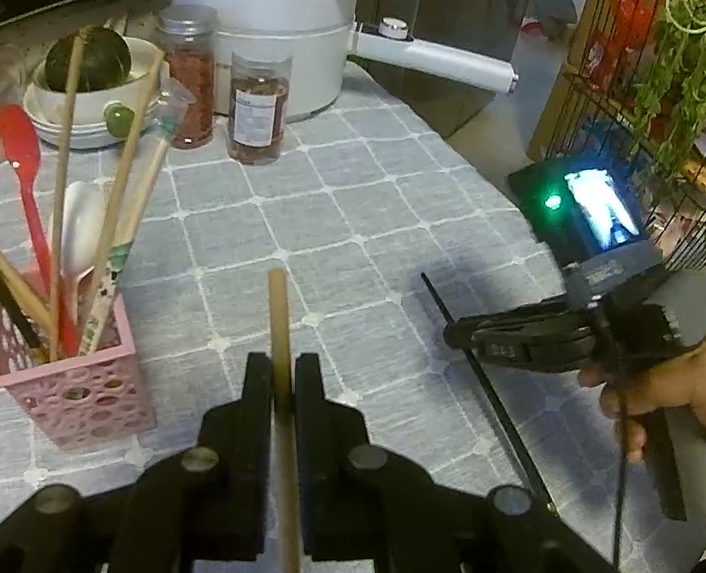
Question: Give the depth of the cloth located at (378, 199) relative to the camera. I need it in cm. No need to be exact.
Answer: roughly 46 cm

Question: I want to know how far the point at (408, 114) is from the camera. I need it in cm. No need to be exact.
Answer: roughly 58 cm

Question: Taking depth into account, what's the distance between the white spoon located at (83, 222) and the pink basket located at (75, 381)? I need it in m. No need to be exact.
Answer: roughly 0.08 m

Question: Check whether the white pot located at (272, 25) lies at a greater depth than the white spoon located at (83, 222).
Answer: yes

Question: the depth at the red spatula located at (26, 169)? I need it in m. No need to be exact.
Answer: roughly 0.20 m

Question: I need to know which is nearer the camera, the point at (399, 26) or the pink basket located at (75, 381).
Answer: the pink basket located at (75, 381)

